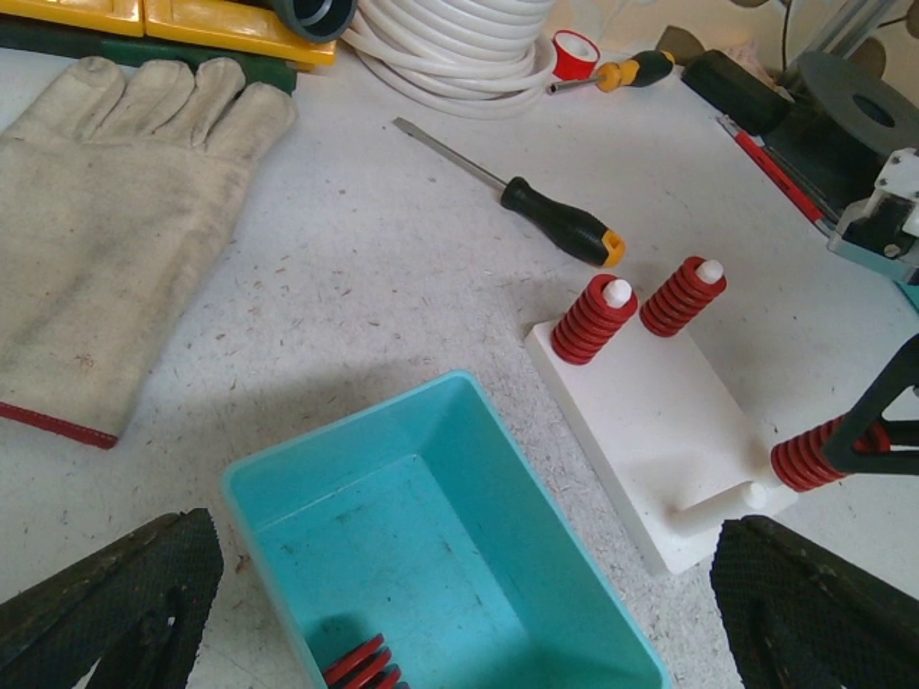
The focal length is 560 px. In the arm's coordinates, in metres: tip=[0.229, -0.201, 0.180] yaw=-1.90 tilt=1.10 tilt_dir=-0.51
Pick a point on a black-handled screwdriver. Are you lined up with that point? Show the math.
Black-handled screwdriver: at (560, 223)
Spot straight below the gripper: (343, 656)
Gap right in the picture ~ 0.117 m
Gap up in the picture ~ 0.280 m
Picture right, in the arm's axes = (cos(yaw), sin(yaw)) = (cos(-1.90), sin(-1.90)) = (-0.323, -0.946)
Picture up, in the arm's axes = (-sin(yaw), cos(yaw)) = (0.946, -0.323)
Move = gap right * picture right + gap up * picture up = 0.117 * (-0.323, -0.946) + 0.280 * (0.946, -0.323) = (0.227, -0.201) m
Target = tip + move = (0.229, -0.201) + (0.227, -0.201) = (0.456, -0.402) m
Distance to move = sqrt(0.227**2 + (-0.201)**2) = 0.303 m
Lined up (within 0.02 m)? 0.303 >= 0.02, so no
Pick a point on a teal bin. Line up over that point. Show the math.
Teal bin: at (345, 429)
Spot straight below the gripper: (343, 656)
Gap right in the picture ~ -0.015 m
Gap up in the picture ~ 0.074 m
Picture right, in the arm's axes = (cos(yaw), sin(yaw)) = (cos(-1.90), sin(-1.90)) = (-0.323, -0.946)
Picture up, in the arm's axes = (-sin(yaw), cos(yaw)) = (0.946, -0.323)
Move = gap right * picture right + gap up * picture up = -0.015 * (-0.323, -0.946) + 0.074 * (0.946, -0.323) = (0.075, -0.010) m
Target = tip + move = (0.229, -0.201) + (0.075, -0.010) = (0.304, -0.211) m
Distance to move = sqrt(0.075**2 + (-0.010)**2) = 0.076 m
Lined up already (within 0.02 m)? 0.076 >= 0.02, so no
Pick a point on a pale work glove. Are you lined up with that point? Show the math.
Pale work glove: at (115, 216)
Spot straight below the gripper: (343, 656)
Gap right in the picture ~ -0.142 m
Gap up in the picture ~ 0.192 m
Picture right, in the arm's axes = (cos(yaw), sin(yaw)) = (cos(-1.90), sin(-1.90)) = (-0.323, -0.946)
Picture up, in the arm's axes = (-sin(yaw), cos(yaw)) = (0.946, -0.323)
Move = gap right * picture right + gap up * picture up = -0.142 * (-0.323, -0.946) + 0.192 * (0.946, -0.323) = (0.227, 0.072) m
Target = tip + move = (0.229, -0.201) + (0.227, 0.072) = (0.456, -0.129) m
Distance to move = sqrt(0.227**2 + 0.072**2) = 0.238 m
Lined up (within 0.02 m)? 0.238 >= 0.02, so no
